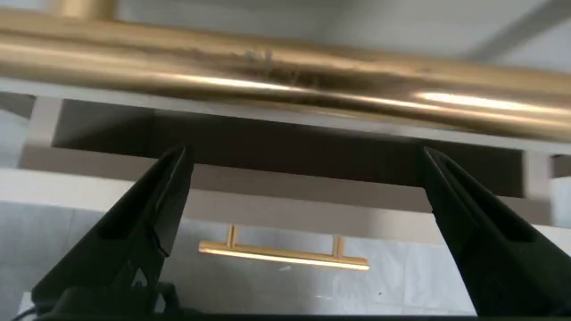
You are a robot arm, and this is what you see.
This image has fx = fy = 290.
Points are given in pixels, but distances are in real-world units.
[request] Can you measure the spot at pixel x=244, y=297 to the spot at pixel x=224, y=268? Answer in a sentence.
[reply] It comes to 75 mm.
[request] How far is the spot at pixel x=376, y=270 from the spot at pixel x=322, y=302? Tell me briefly.
[reply] Around 135 mm, point to point.
[request] I'd like the distance from the camera to the spot at pixel x=322, y=302. Tell me briefly.
[reply] Around 612 mm.
[request] I'd like the distance from the camera to the spot at pixel x=406, y=284. Tell me briefly.
[reply] About 614 mm.
